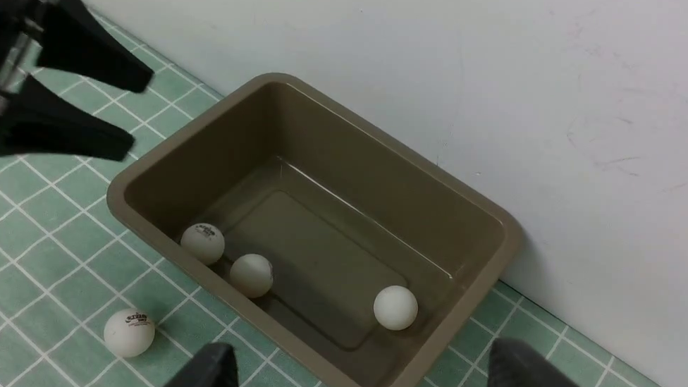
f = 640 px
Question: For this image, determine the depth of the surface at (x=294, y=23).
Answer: 601 mm

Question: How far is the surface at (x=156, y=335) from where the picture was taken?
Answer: 557 mm

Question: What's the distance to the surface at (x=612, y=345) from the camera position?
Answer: 593 mm

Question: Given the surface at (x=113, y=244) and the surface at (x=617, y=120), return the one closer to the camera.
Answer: The surface at (x=617, y=120)

